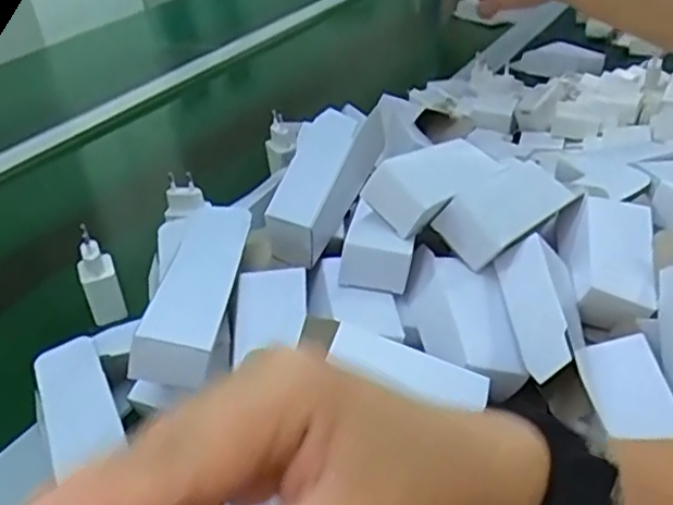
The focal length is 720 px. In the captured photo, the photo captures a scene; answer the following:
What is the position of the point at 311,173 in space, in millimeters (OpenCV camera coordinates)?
(-19, -60, 551)

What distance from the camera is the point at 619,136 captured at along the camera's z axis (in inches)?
26.92

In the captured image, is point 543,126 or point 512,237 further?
point 543,126

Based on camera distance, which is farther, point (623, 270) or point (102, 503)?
point (623, 270)

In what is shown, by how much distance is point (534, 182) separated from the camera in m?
0.488

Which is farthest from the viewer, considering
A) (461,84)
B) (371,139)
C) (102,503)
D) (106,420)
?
(461,84)

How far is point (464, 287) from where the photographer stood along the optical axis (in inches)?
17.47

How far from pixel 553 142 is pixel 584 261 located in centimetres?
30.7

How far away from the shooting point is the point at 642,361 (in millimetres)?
414

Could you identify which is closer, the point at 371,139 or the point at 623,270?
the point at 623,270

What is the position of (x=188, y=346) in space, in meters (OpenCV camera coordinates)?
(-0.080, 0.051, 0.390)

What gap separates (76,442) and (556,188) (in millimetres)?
348

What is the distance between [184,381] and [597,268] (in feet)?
0.841

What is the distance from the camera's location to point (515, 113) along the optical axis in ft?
2.467

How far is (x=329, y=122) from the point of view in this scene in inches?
20.76

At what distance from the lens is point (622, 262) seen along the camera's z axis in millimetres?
447

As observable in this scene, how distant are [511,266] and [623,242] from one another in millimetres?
78

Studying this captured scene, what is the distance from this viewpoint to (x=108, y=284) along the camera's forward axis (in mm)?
586

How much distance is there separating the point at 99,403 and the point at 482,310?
0.245 meters

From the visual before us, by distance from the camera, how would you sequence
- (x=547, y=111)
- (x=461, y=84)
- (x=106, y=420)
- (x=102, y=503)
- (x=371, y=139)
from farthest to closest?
(x=461, y=84)
(x=547, y=111)
(x=371, y=139)
(x=106, y=420)
(x=102, y=503)

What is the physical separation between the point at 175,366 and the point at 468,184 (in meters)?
0.211

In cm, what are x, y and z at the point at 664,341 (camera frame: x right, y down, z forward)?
(19.8, 5.3, 43.6)

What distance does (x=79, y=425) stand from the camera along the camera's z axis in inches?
17.58
